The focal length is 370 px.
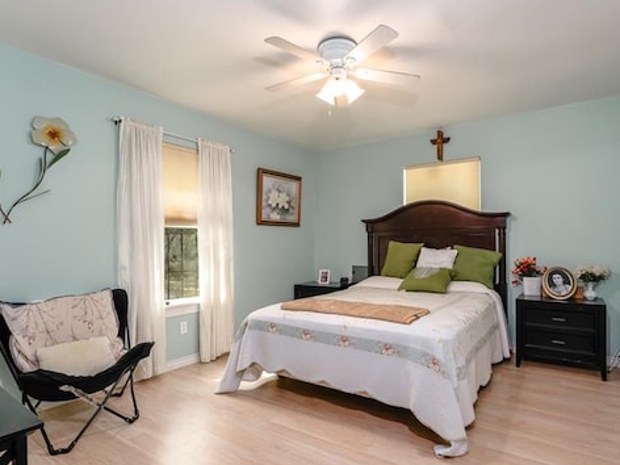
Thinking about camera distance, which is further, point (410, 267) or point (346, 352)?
point (410, 267)

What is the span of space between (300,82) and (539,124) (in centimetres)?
252

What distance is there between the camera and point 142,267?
3292 mm

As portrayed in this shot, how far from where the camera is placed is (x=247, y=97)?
3.48m

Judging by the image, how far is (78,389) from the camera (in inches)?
89.7

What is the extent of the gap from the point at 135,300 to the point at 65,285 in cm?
50

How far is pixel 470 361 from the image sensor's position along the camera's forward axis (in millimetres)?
2290

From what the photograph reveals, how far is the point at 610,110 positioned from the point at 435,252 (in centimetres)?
206

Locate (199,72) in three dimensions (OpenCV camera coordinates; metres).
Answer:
(-0.84, -1.23, 3.03)

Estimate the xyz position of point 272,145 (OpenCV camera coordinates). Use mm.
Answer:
(-435, -1072, 4681)

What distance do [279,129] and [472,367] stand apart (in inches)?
127

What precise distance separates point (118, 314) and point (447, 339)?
2419mm

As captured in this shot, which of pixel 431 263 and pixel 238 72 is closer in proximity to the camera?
pixel 238 72

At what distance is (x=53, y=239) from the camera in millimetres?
2899

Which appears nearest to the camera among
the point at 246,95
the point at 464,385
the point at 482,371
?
the point at 464,385

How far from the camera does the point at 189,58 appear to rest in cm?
280

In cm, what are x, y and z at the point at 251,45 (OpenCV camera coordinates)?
(-37, -125, 257)

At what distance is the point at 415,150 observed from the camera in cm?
441

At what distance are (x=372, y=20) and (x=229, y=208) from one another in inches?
95.0

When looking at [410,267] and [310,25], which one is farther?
[410,267]

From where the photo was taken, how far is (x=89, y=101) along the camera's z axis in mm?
3116

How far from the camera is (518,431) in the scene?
2.10 metres

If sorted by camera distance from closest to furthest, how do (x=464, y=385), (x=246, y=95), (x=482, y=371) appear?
1. (x=464, y=385)
2. (x=482, y=371)
3. (x=246, y=95)
